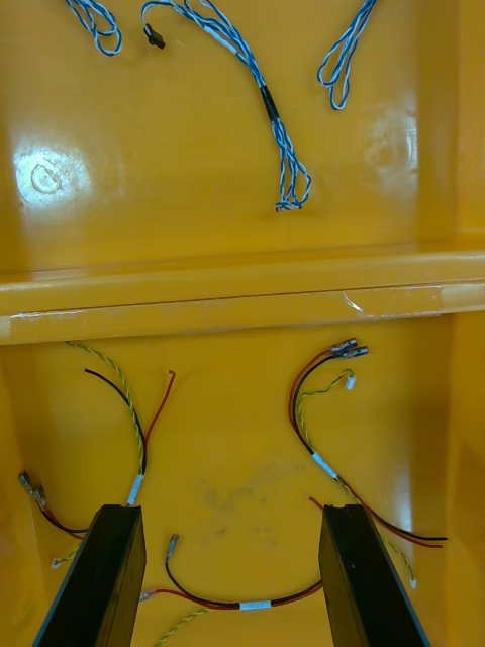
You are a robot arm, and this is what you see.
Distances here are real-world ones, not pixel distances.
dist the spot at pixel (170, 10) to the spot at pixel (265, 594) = 0.395 m
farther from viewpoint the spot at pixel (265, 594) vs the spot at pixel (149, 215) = The spot at pixel (265, 594)
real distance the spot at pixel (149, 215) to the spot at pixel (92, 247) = 0.042 m
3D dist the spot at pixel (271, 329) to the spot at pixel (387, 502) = 0.153 m
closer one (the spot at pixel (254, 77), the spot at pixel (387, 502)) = The spot at pixel (254, 77)
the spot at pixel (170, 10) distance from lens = 0.227 m
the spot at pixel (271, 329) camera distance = 0.262 m
